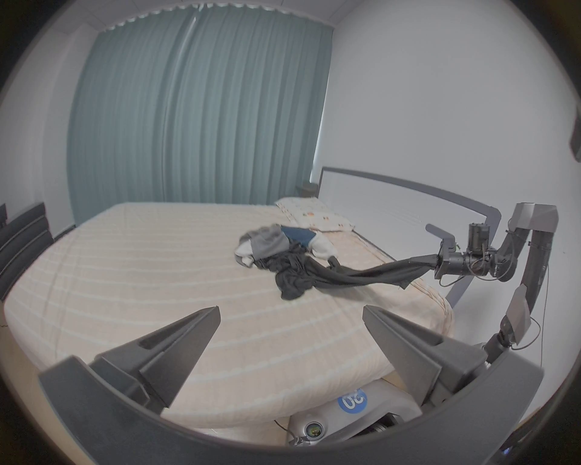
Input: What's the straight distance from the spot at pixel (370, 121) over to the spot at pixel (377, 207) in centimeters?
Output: 65.4 cm
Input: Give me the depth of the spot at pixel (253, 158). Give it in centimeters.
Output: 159.2 cm
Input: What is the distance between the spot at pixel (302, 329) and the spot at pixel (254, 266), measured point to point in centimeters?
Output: 31.7 cm
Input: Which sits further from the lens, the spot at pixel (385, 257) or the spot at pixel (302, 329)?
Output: the spot at pixel (385, 257)
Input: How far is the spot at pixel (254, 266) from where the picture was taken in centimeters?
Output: 61.6 cm
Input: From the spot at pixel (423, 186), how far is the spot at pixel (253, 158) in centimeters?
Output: 155.6 cm
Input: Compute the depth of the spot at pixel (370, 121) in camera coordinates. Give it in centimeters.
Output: 92.4 cm
